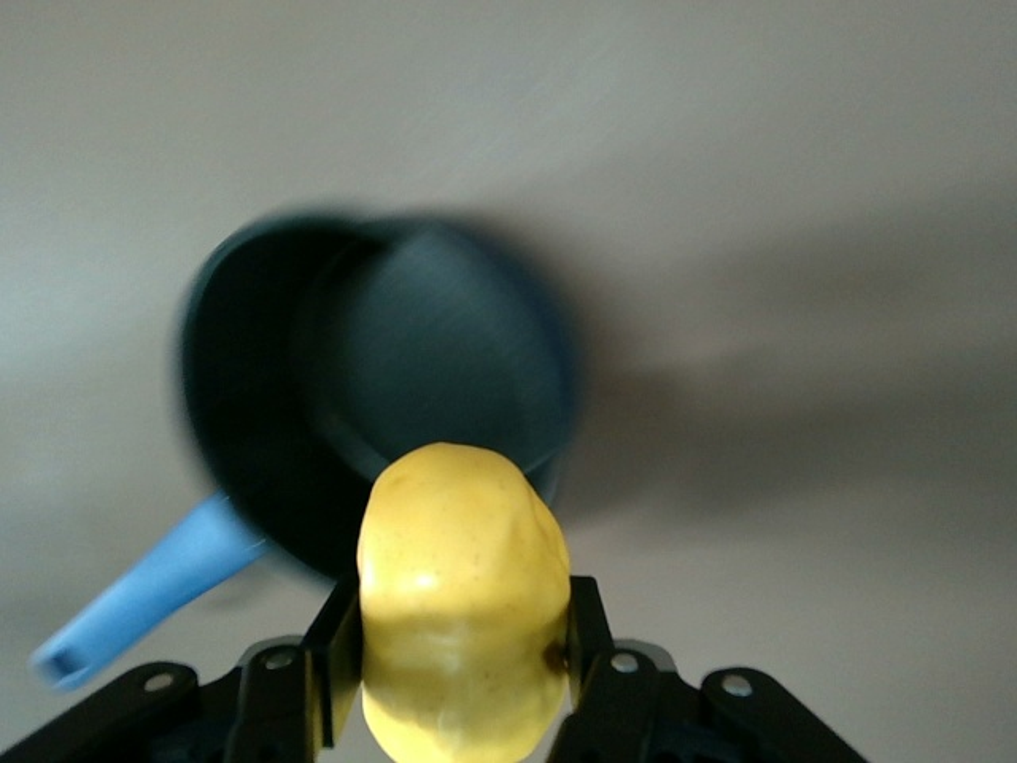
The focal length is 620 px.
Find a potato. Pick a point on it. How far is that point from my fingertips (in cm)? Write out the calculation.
Where the fingertips would meet: at (472, 608), depth: about 16.4 cm
Potato: at (461, 596), depth: about 12.3 cm
Forward = object depth - fingertip depth = 12.3 - 16.4 = -4.1 cm
Right of the fingertips: about 0.1 cm
Down from the fingertips: about -1.7 cm
Total distance = sqrt(forward^2 + right^2 + down^2) = sqrt((-4.1)^2 + 0.1^2 + (-1.7)^2) = 4.4 cm
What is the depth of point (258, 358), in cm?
28.5
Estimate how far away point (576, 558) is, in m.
0.322
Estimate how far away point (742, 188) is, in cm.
24.8
